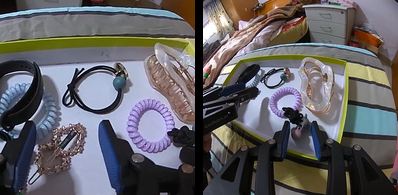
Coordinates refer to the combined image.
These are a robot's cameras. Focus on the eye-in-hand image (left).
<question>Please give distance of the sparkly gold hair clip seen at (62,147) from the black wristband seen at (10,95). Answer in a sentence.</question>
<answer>The Euclidean distance from the sparkly gold hair clip seen at (62,147) to the black wristband seen at (10,95) measures 63mm.</answer>
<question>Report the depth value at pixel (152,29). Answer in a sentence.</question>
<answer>Along the camera's viewing axis, pixel (152,29) is 249mm out.</answer>
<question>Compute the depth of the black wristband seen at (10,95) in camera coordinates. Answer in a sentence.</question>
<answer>Looking through the camera, the black wristband seen at (10,95) is about 135mm away.</answer>
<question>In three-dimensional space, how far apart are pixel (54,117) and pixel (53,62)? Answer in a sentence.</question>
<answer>The vector from pixel (54,117) to pixel (53,62) has a length of 60mm.</answer>
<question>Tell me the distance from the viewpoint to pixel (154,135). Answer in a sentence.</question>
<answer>The camera is separated from pixel (154,135) by 159mm.</answer>
